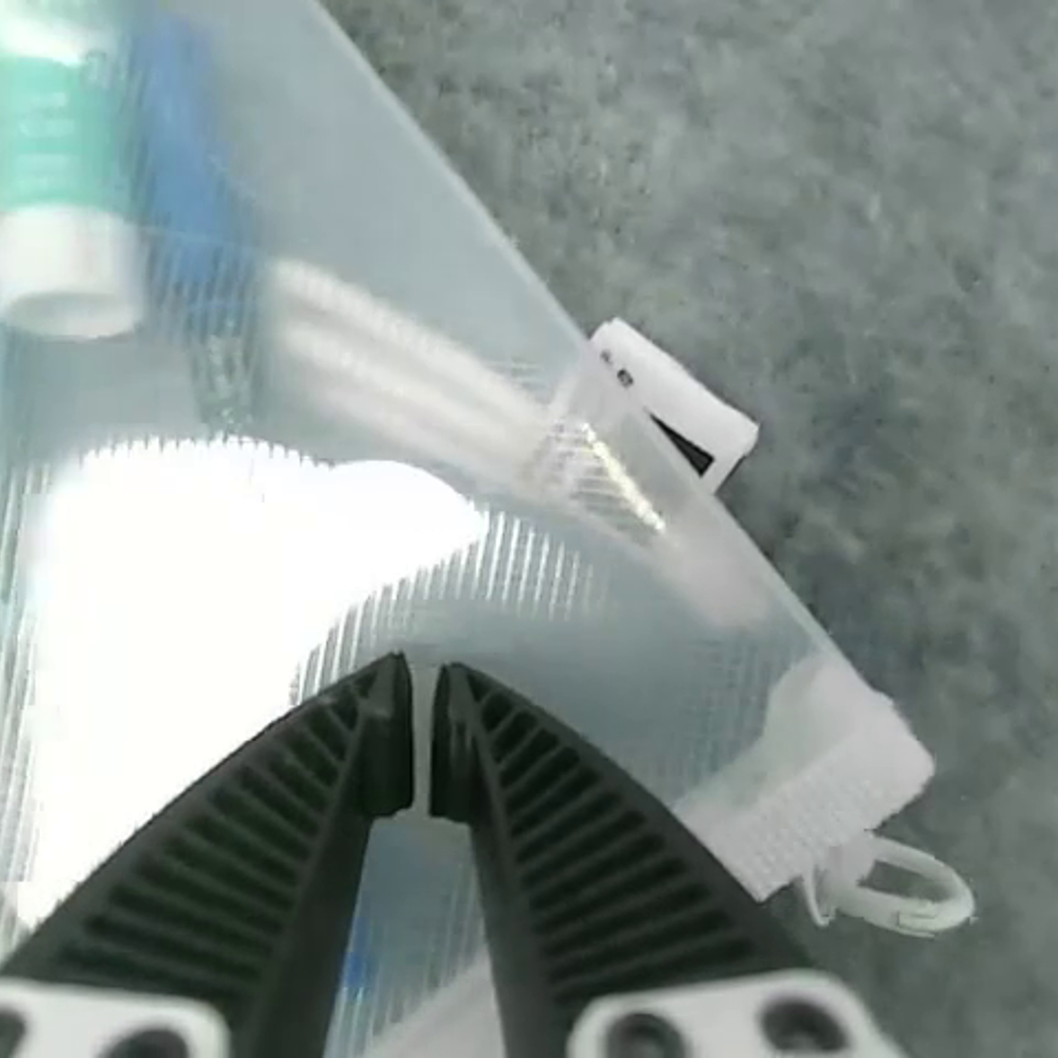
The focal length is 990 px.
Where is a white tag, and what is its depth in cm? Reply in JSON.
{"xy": [708, 430], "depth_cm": 16.3}
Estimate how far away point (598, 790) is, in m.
0.108
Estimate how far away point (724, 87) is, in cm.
17.5
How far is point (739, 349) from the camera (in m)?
0.167
